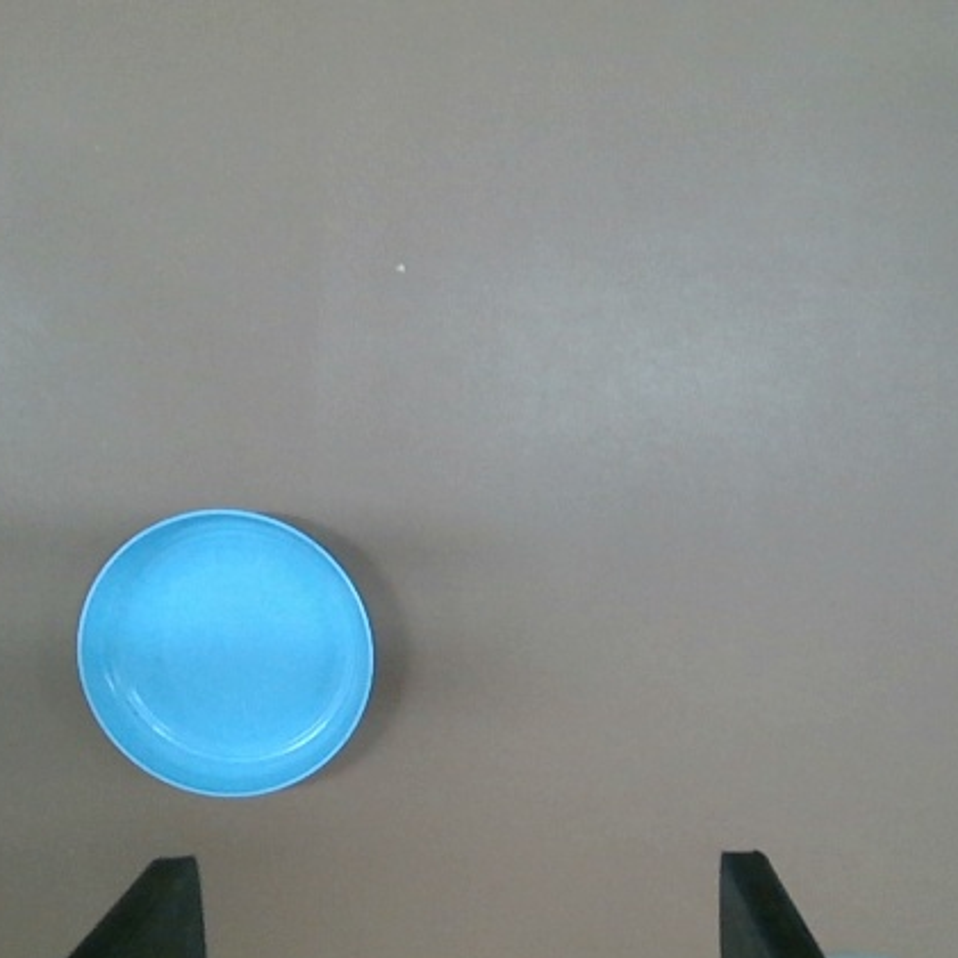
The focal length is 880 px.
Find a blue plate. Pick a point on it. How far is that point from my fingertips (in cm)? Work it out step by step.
Where the fingertips would meet: pixel (461, 870), depth ~ 16.4 cm
Blue plate: pixel (224, 626), depth ~ 60.3 cm
Forward = object depth - fingertip depth = 60.3 - 16.4 = 43.9 cm
Right of the fingertips ~ -19.2 cm
Down from the fingertips ~ -0.7 cm
Distance = sqrt(forward**2 + right**2 + down**2) = sqrt(43.9**2 + (-19.2)**2 + (-0.7)**2) = 47.9 cm
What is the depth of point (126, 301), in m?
0.579
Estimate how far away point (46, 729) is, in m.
0.616
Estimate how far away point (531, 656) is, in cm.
61.7
